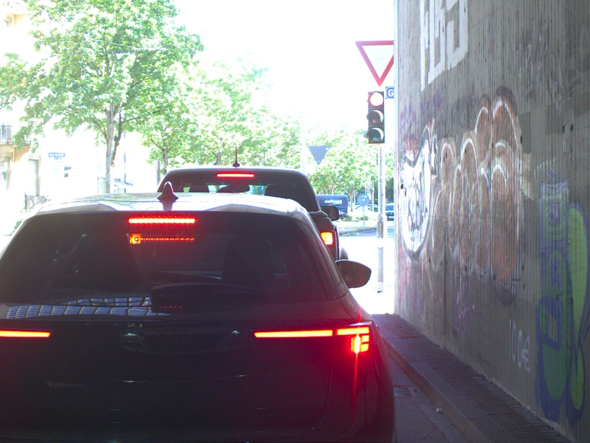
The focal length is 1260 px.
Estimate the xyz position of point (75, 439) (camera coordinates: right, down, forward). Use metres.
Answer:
(-0.76, 0.75, 4.35)

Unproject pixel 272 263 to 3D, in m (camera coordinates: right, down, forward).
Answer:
(-0.09, 0.16, 4.76)

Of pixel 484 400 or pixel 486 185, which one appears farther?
pixel 486 185

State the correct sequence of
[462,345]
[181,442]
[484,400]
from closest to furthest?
1. [181,442]
2. [484,400]
3. [462,345]

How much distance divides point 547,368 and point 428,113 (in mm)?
5941

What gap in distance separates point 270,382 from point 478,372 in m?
6.62

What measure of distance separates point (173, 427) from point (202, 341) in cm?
30

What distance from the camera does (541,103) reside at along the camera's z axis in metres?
8.29

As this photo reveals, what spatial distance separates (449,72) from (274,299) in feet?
26.4

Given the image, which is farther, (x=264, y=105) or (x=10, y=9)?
(x=264, y=105)

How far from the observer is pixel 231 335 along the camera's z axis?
4342 mm

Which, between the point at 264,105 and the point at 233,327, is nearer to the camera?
the point at 233,327

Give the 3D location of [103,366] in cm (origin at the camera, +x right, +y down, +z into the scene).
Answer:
(-66, 49, 435)

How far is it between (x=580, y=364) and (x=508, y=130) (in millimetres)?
2549

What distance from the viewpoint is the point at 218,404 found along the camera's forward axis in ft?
13.9

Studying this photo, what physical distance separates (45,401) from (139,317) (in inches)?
17.6

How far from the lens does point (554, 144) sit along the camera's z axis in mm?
8000

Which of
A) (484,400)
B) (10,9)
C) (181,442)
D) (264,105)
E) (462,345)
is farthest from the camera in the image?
(264,105)

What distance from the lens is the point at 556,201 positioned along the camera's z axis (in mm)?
7963

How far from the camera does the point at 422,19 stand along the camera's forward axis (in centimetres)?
1439

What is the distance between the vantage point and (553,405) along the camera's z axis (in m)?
7.99

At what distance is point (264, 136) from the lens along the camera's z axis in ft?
256

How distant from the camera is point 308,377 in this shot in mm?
4406
